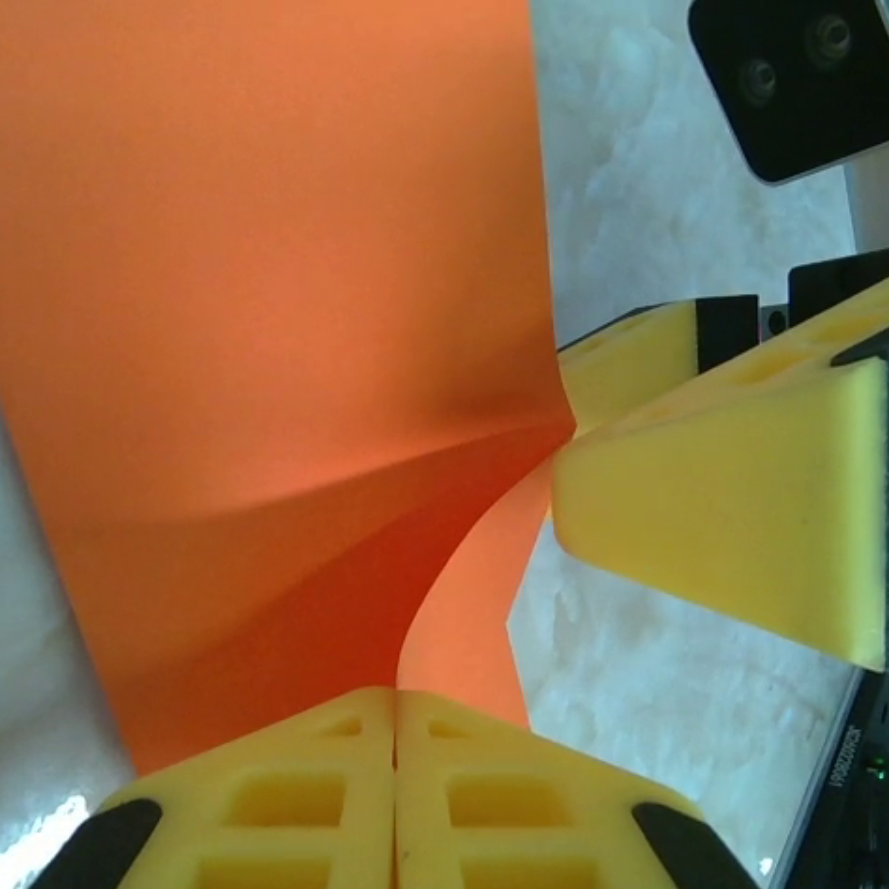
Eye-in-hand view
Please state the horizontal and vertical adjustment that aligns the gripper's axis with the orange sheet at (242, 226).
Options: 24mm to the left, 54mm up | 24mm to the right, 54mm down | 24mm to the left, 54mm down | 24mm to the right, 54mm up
24mm to the left, 54mm up

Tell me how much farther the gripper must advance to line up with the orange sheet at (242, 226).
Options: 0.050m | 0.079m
0.050m

